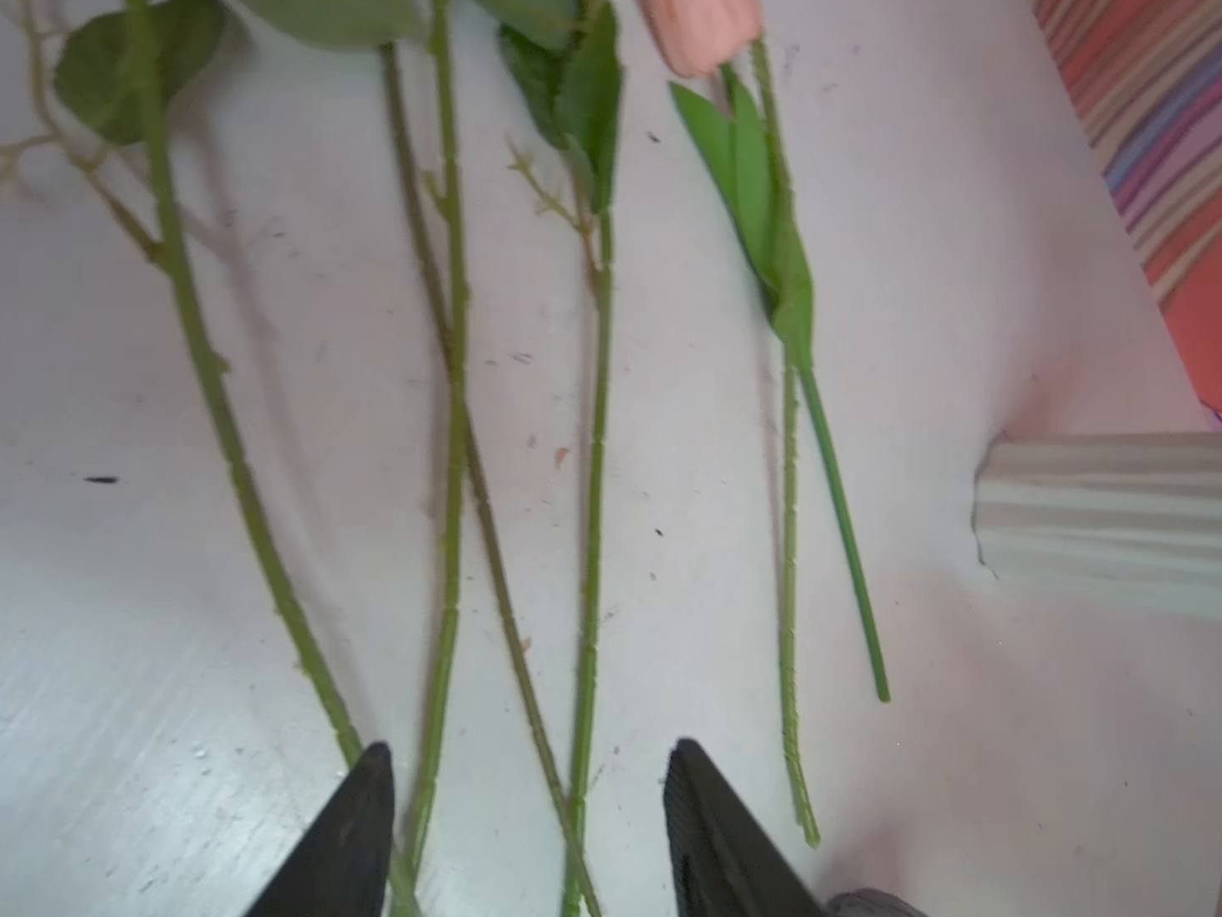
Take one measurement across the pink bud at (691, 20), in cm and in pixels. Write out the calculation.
True size ≈ 4.0 cm
Edges: (648, 20), (762, 20)
Size in pixels = 762 − 648 = 114 px
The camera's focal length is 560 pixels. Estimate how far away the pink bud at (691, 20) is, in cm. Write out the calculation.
Depth = focal length × true size ÷ size in pixels = 560 × 4.0 ÷ 114 = 19.6 cm
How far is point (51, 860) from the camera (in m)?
0.135
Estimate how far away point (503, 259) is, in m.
0.187
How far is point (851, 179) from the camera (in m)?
0.270
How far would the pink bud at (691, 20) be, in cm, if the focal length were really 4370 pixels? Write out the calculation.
Depth = focal length × true size ÷ size in pixels = 4370 × 4.0 ÷ 114 = 153.3 cm
